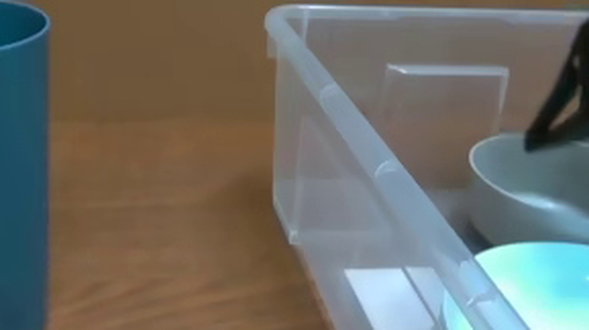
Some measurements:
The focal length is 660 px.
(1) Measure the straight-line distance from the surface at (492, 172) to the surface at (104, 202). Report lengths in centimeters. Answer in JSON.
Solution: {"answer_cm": 27.2}
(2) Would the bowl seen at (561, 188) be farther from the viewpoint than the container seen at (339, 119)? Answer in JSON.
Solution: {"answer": true}
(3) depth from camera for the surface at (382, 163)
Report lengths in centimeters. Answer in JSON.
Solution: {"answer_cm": 27.0}
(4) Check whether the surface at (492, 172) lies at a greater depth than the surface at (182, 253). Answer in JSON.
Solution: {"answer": true}
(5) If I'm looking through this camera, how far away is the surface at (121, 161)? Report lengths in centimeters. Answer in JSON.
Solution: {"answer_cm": 52.4}
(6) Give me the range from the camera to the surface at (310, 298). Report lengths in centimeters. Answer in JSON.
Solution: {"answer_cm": 39.8}
